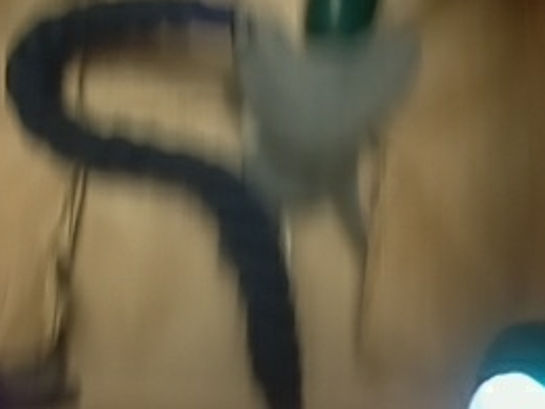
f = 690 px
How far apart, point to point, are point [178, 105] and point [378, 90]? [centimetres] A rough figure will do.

7 centimetres.

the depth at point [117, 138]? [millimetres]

232 millimetres.

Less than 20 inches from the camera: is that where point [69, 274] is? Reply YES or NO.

YES.

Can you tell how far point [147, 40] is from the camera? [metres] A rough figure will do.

0.23 metres.

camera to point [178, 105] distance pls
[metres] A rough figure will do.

0.23 metres.

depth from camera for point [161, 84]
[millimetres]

234 millimetres.

